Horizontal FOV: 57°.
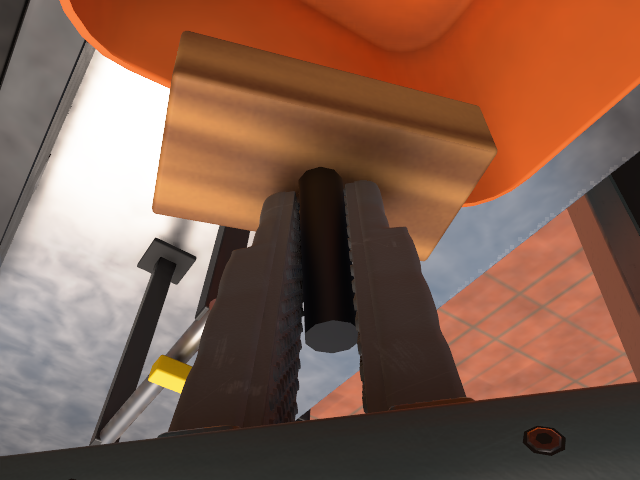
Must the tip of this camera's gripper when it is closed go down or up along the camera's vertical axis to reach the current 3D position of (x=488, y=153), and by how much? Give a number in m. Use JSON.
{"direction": "up", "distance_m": 0.022}

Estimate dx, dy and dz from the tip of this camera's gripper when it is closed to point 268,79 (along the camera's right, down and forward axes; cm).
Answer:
(-1.8, -4.3, -2.1)

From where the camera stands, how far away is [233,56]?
19.0 cm

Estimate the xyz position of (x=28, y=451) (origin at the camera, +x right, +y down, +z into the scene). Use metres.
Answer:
(-0.575, 0.417, 1.169)

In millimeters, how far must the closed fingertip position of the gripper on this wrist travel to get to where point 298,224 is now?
19

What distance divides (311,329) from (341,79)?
0.09 metres

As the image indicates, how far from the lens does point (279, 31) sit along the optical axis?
0.42m

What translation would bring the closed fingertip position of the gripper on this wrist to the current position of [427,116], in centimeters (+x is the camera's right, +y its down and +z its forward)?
(3.5, -3.5, -0.6)

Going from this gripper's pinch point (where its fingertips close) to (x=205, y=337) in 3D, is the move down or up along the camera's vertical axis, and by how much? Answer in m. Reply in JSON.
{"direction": "down", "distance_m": 0.028}

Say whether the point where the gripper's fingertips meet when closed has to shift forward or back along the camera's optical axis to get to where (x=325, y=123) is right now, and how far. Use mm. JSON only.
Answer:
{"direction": "back", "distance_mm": 19}

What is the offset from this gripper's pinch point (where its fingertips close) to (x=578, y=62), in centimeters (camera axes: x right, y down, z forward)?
(16.3, -10.6, 16.9)

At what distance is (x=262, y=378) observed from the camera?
108 mm

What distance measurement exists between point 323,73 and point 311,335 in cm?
9.1

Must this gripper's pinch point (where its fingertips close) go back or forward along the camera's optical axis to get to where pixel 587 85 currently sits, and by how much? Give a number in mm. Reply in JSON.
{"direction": "forward", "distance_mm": 158}

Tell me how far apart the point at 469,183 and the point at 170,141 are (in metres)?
0.10

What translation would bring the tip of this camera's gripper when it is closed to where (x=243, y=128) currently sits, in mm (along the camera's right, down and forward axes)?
(-26, -28, -19)

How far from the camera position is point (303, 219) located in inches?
7.48

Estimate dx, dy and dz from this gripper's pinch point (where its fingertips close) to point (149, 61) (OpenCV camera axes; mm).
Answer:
(-89, -84, 96)

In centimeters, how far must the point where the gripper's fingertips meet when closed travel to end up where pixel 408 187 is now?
3.2

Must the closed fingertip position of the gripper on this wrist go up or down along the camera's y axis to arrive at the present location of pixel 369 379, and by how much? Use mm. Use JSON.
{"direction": "down", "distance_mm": 32}
